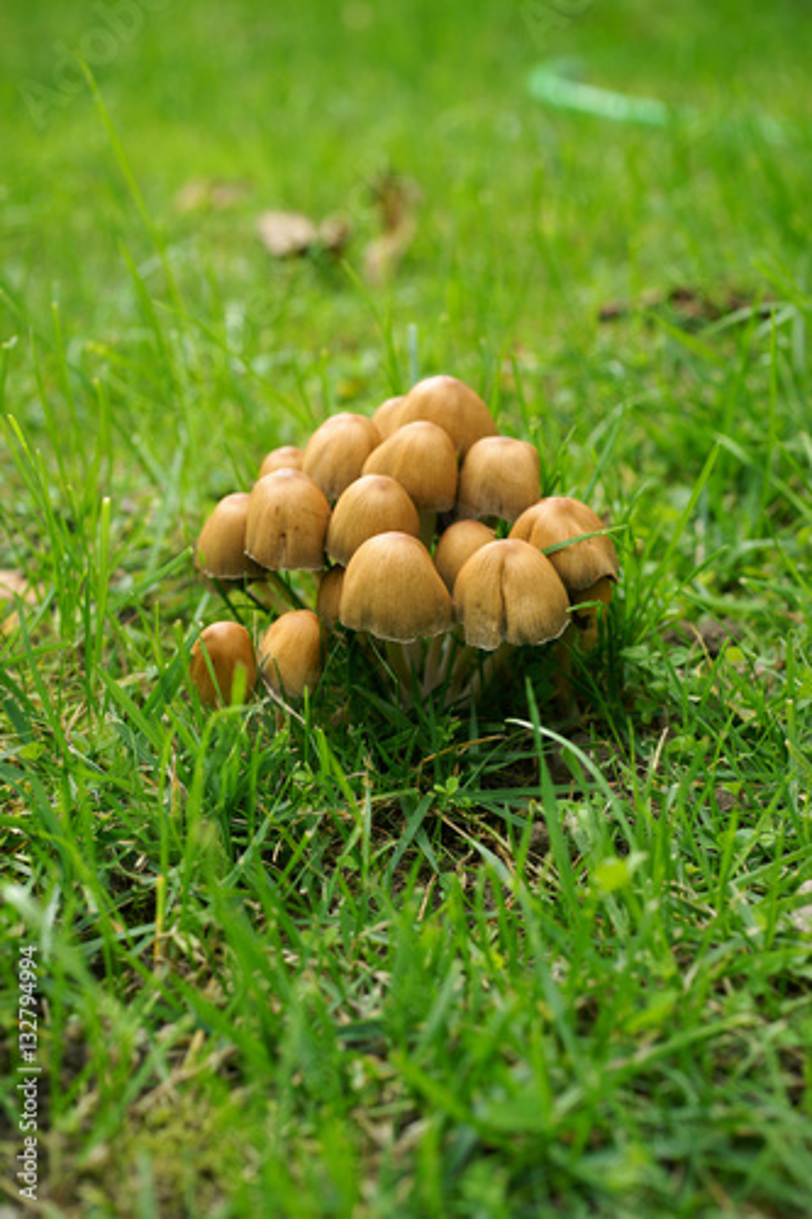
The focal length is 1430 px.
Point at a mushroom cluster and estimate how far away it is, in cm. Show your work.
Position in the image: (413, 547)
Edges: (198, 542), (613, 557)
Span in the image = √((613 − 198)² + (557 − 542)²) = 415 px
Real span ≈ 10.1 cm
Distance from the camera = focal length × real span ÷ span in the image = 1430 × 10.1 ÷ 415 = 34.8 cm
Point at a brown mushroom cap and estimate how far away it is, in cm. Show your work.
Position in the image: (510, 596)
Edges: (454, 586), (566, 610)
Span in the image = √((566 − 454)² + (610 − 586)²) = 115 px
Real span ≈ 2.7 cm
Distance from the camera = focal length × real span ÷ span in the image = 1430 × 2.7 ÷ 115 = 33.6 cm
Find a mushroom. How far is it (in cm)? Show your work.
Position in the image: (396, 600)
Edges: (379, 535), (408, 700)
Span in the image = √((408 − 379)² + (700 − 535)²) = 168 px
Real span ≈ 3.9 cm
Distance from the camera = focal length × real span ÷ span in the image = 1430 × 3.9 ÷ 168 = 33.2 cm
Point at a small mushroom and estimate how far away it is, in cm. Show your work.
Position in the image: (420, 469)
Edges: (403, 427), (430, 542)
Span in the image = √((430 − 403)² + (542 − 427)²) = 118 px
Real span ≈ 2.9 cm
Distance from the camera = focal length × real span ÷ span in the image = 1430 × 2.9 ÷ 118 = 35.1 cm
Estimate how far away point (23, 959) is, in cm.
29.5
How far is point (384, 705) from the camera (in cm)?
35.8
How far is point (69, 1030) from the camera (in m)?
0.29
